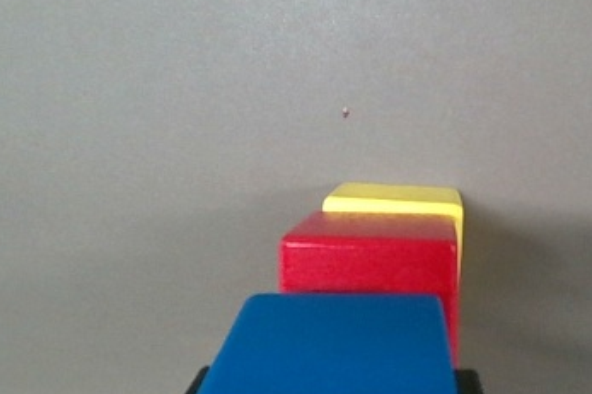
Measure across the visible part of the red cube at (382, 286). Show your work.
Actual size: about 4.9 cm
Edges: (280, 283), (458, 289)
Size in the image = sqrt((458 - 280)^2 + (289 - 283)^2) = 178 px
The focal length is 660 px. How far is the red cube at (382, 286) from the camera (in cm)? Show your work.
Distance from the camera = focal length * actual size / size in the image = 660 * 4.9 / 178 = 18.2 cm
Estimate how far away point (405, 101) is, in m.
0.274
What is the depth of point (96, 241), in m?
0.288
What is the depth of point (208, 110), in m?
0.280
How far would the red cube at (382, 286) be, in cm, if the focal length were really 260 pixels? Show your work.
Distance from the camera = focal length * actual size / size in the image = 260 * 4.9 / 178 = 7.2 cm
